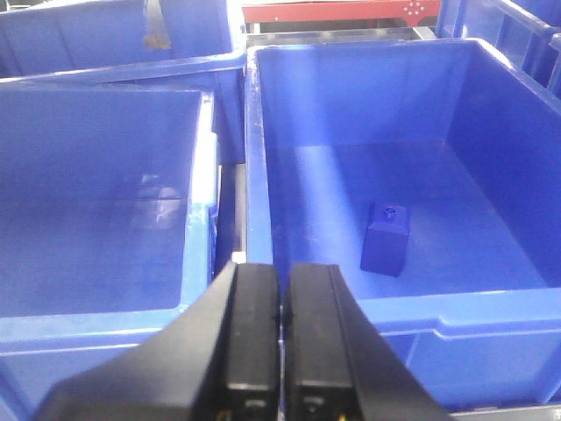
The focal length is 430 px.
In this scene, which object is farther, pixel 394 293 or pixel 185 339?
pixel 394 293

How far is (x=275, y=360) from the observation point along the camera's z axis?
85mm

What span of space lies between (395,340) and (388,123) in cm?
48.0

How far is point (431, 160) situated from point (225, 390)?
2.190 ft

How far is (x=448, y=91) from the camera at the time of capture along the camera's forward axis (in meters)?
0.676

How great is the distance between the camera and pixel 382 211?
479 mm

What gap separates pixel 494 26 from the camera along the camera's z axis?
2.562 ft

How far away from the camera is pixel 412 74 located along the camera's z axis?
65.6cm

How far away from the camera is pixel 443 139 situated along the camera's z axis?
28.50 inches

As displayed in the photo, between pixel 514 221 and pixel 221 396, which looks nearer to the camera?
pixel 221 396

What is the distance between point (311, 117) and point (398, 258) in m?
0.292

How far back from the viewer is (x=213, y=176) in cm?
39.3

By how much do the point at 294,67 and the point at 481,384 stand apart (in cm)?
46.5

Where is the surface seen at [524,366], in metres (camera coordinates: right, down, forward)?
(0.194, 0.134, 0.334)

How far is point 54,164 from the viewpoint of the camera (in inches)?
22.37

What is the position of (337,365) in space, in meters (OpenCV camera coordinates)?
(0.012, 0.030, 0.076)

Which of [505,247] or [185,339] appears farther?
[505,247]

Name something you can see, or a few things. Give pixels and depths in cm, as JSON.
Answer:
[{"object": "empty blue crate", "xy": [97, 219], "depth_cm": 57.8}, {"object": "large blue crate", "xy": [491, 307], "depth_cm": 27.6}]
